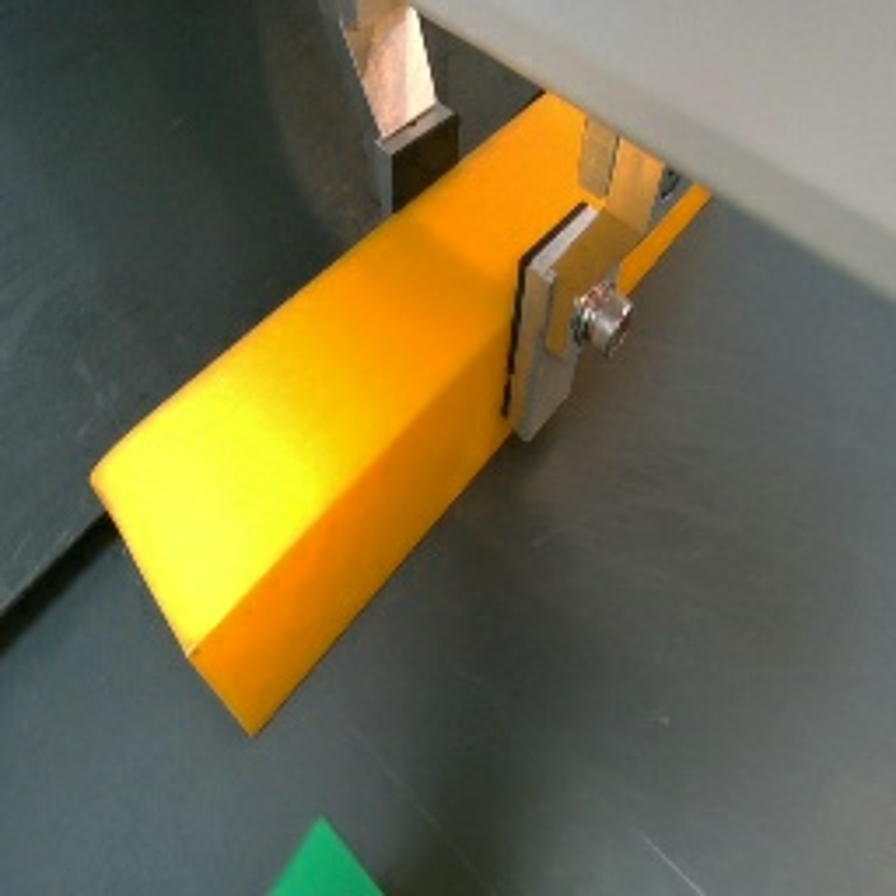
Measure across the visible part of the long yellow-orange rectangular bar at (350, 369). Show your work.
Physical span ~ 5.5 cm
Edges: (280, 310), (475, 475)
Apparent span = sqrt((475 - 280)**2 + (475 - 310)**2) = 255 px
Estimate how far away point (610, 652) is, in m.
0.120
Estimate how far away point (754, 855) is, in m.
0.101
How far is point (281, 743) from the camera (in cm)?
11.4
